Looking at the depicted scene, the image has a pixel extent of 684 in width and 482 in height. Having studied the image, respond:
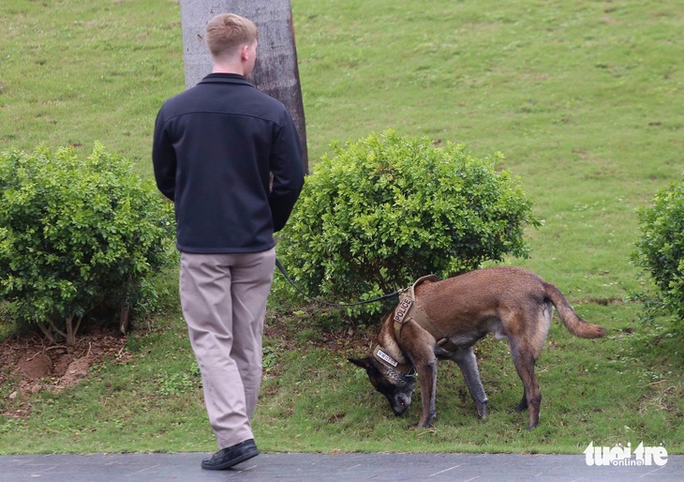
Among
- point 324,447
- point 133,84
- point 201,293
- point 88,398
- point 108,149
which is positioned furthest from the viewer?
point 133,84

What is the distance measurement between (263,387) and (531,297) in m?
3.04

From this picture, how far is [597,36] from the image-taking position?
34.4 m

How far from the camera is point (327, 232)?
45.9ft

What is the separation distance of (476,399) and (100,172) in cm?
433

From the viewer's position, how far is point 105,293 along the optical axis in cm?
1522

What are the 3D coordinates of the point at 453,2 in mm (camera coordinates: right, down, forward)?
(2588, -5558, 38719)

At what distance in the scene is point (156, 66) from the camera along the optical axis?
31.2m

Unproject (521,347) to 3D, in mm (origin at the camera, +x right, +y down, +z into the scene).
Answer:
(1299, 770, 12031)

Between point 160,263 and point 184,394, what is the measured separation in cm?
171

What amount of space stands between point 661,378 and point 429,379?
6.93ft

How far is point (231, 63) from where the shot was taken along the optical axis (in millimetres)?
9164

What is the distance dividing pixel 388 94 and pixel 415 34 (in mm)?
5577

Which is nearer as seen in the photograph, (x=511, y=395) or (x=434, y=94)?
(x=511, y=395)

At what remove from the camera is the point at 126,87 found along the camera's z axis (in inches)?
1158

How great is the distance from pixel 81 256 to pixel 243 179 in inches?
209

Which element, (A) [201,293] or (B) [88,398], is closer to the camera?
(A) [201,293]

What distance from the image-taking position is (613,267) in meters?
18.3

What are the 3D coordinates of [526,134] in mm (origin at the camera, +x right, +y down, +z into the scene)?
(2940, -1698, 26531)

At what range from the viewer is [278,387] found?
14.2 metres

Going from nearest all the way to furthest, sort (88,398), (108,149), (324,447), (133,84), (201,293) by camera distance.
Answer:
(201,293) → (324,447) → (88,398) → (108,149) → (133,84)

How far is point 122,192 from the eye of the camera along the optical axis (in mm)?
14742

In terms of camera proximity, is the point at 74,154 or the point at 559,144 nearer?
the point at 74,154
